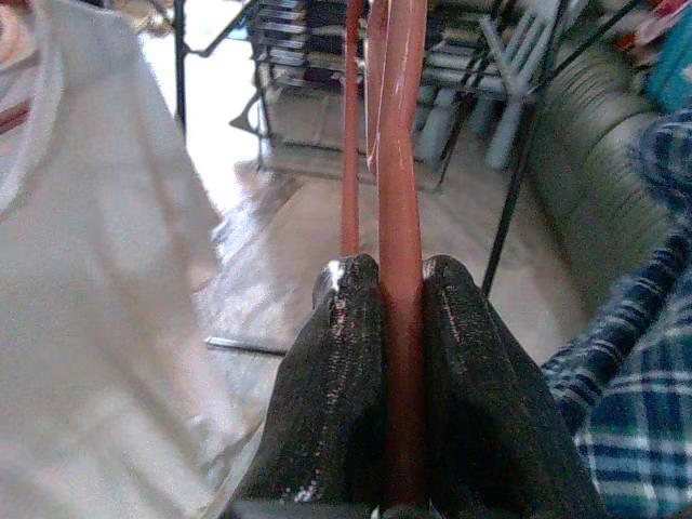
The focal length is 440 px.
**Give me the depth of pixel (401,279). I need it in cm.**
8.2 centimetres

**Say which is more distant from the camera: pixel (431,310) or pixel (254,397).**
Pixel (254,397)

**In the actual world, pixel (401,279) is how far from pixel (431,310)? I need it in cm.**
1.0 centimetres

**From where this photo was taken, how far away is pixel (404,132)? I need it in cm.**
9.9 centimetres

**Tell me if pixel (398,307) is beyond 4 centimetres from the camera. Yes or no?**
Yes

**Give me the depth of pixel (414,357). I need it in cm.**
7.5 centimetres

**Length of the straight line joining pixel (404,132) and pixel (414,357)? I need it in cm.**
5.1 centimetres

